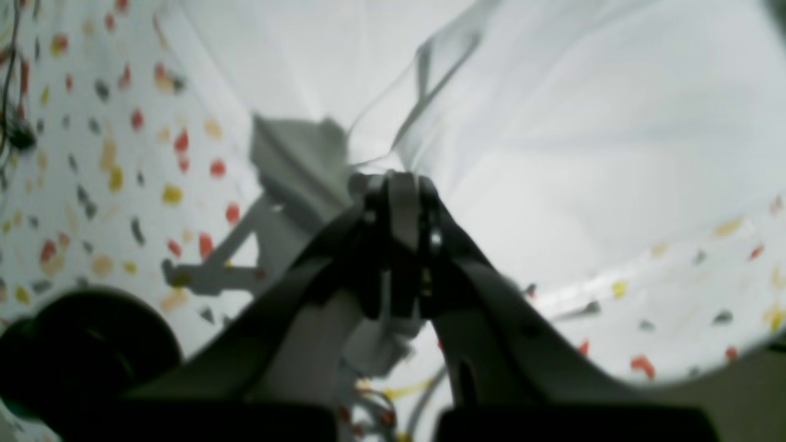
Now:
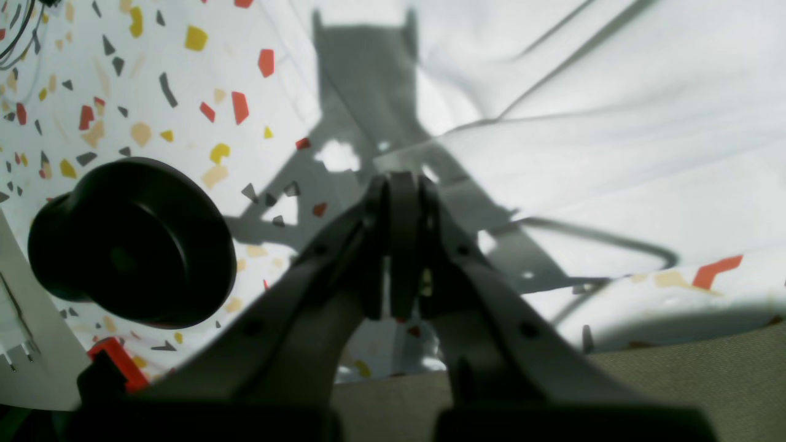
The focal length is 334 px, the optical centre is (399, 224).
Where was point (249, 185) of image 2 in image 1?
[207, 308]
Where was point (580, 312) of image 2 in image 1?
hidden
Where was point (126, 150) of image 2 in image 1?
[85, 279]
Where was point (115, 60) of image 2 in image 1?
[89, 207]
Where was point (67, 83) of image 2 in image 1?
[34, 220]
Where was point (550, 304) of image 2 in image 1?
hidden
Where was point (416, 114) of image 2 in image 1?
hidden
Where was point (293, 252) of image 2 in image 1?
hidden
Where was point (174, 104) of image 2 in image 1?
[142, 242]
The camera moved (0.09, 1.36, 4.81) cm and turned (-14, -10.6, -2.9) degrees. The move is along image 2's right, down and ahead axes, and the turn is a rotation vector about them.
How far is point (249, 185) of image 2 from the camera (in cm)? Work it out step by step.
In image 1: (207, 308)
Lens distortion: small
Corrected for the turn = (207, 308) rotated by (14, 10.6, 2.9) degrees = (284, 214)
Shift in x = 284 - 249 = 35 px
Pixels from centre = 284 - 399 = -115 px
Depth = (focal length * move right - pixels from centre * move ahead) / shift = (334 * 0.09 - (-115) * 4.81) / 35 = (30.06 - (-553.15)) / 35 = 583.21 / 35 = 16.7 cm
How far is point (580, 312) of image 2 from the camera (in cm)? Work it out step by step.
In image 1: hidden, so can't triangulate
Depth ≈ 13.7 cm
